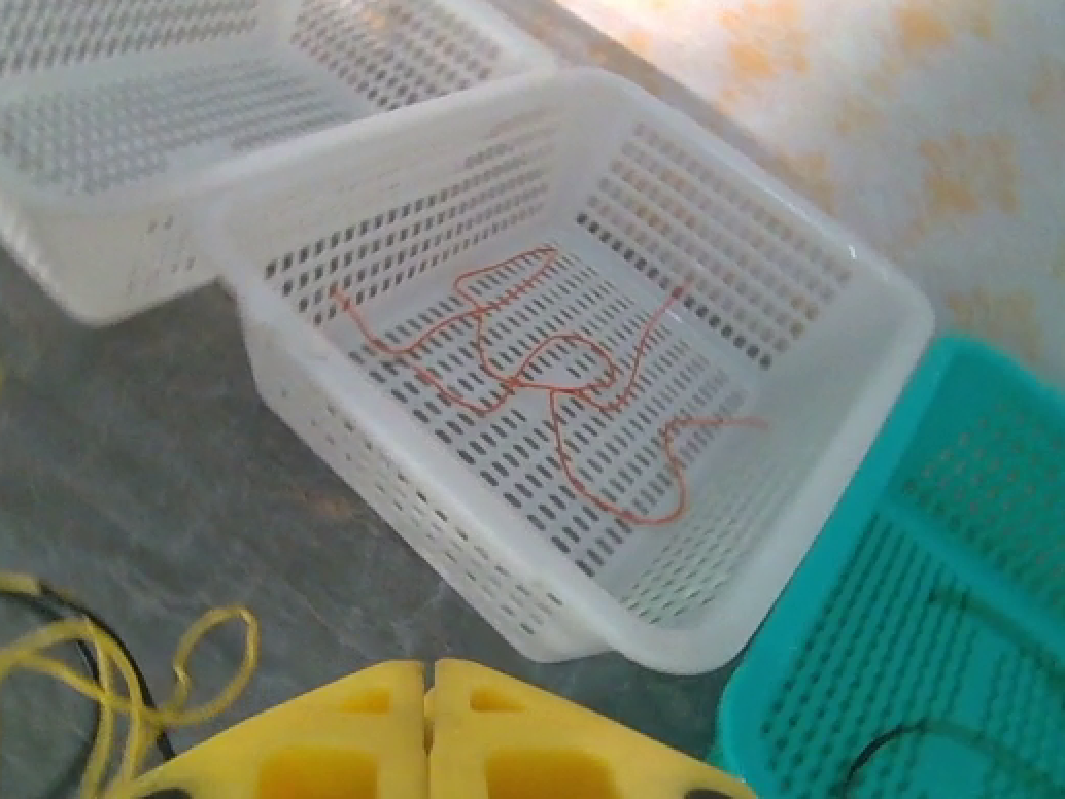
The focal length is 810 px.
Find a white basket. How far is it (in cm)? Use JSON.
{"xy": [794, 330], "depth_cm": 50.1}
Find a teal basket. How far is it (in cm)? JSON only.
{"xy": [905, 703], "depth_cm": 39.6}
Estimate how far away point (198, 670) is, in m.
0.305
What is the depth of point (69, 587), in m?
0.310
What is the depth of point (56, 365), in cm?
37.3
